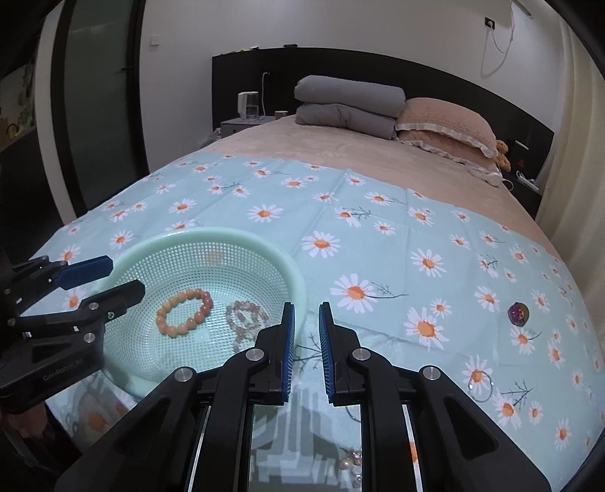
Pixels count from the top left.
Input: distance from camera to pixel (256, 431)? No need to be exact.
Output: 0.16 m, roughly.
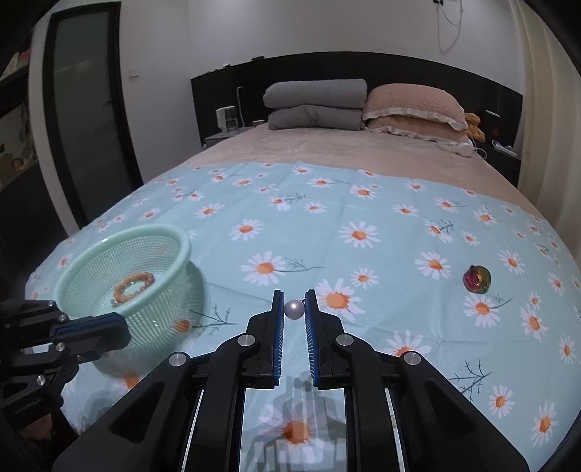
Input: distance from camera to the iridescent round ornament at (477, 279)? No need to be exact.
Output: 0.22 m, roughly.
